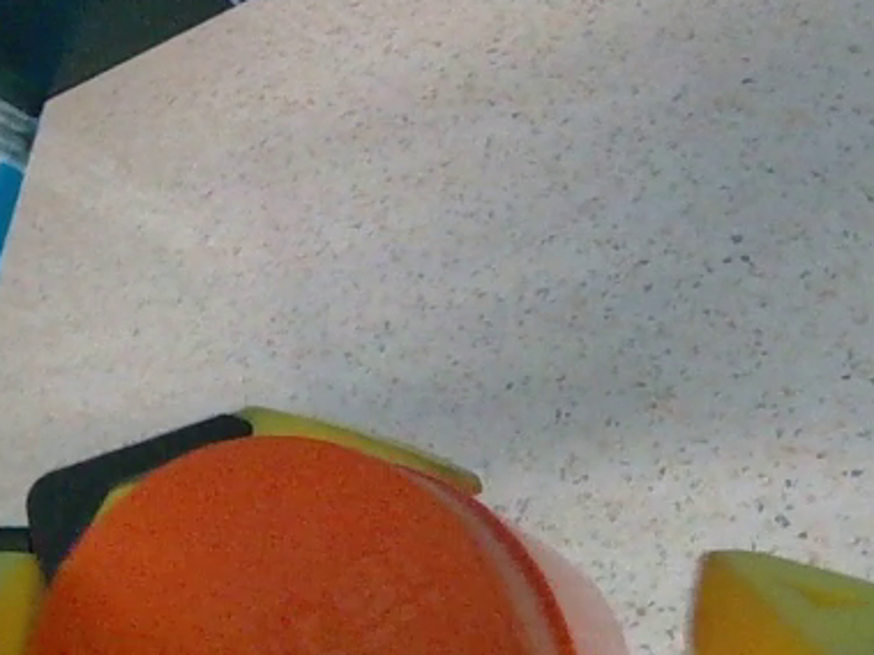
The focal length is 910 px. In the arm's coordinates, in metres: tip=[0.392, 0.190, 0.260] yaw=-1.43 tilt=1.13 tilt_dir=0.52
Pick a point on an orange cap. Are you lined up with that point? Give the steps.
Orange cap: pixel (298, 626)
Where the gripper would land if lowered vertically: (369, 600)
Offset right in the image ≈ 0.004 m
Offset up in the image ≈ -0.006 m
Image right, in the arm's axes = (cos(yaw), sin(yaw)) = (cos(-1.43), sin(-1.43)) = (0.140, -0.990)
Image up, in the arm's axes = (-sin(yaw), cos(yaw)) = (0.990, 0.140)
Move = offset right × image right + offset up × image up = 0.004 × (0.140, -0.990) + (-0.006) × (0.990, 0.140) = (-0.005, -0.005) m
New position = tip + move = (0.392, 0.190) + (-0.005, -0.005) = (0.387, 0.185) m
Distance to move = √((-0.005)² + (-0.005)²) = 0.007 m
Lined up (within 0.02 m)? 0.007 < 0.02, so yes
